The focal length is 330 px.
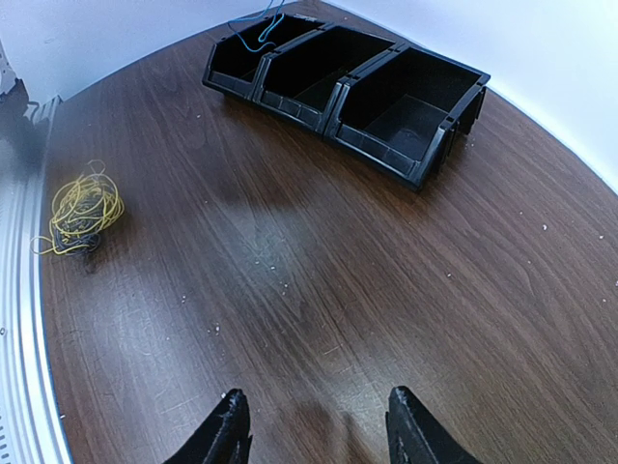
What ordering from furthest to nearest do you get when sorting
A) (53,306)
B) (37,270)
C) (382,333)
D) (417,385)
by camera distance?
(37,270) → (53,306) → (382,333) → (417,385)

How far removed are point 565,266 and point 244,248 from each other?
33.2 cm

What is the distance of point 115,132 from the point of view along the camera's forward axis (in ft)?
1.487

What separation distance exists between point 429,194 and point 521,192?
0.118m

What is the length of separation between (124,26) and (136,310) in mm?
677

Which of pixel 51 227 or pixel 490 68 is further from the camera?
pixel 490 68

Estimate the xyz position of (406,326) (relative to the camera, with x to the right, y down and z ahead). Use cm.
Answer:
(7.7, 8.0, 25.9)

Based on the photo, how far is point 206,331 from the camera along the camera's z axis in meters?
0.270

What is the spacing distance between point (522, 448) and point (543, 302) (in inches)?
5.35

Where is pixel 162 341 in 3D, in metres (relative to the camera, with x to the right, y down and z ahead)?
(-0.138, 0.102, 0.266)

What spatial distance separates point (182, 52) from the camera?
594 mm

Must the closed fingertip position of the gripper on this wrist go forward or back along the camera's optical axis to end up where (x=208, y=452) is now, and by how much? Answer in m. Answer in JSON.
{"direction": "back", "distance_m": 0.034}

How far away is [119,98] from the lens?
51.9 centimetres

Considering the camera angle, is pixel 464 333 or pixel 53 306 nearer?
pixel 464 333

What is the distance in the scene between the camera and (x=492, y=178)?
0.338 meters

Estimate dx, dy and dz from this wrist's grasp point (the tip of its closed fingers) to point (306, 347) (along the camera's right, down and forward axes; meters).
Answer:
(-0.008, 0.041, 0.165)

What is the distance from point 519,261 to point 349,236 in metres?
0.174

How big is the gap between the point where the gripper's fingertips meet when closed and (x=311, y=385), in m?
0.162

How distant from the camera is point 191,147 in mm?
406

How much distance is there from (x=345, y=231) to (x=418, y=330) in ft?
0.380

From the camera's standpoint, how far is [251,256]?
30.8cm

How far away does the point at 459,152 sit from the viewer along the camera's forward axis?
1.191 feet

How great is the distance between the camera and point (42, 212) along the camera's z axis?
14.71 inches

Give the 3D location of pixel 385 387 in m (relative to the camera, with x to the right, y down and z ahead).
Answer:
(0.056, 0.123, 0.233)

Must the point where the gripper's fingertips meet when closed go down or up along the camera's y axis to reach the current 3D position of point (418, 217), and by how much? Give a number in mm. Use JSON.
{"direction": "up", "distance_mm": 66}

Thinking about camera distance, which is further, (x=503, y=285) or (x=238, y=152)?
(x=238, y=152)

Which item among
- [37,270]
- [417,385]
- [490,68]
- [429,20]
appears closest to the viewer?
[417,385]
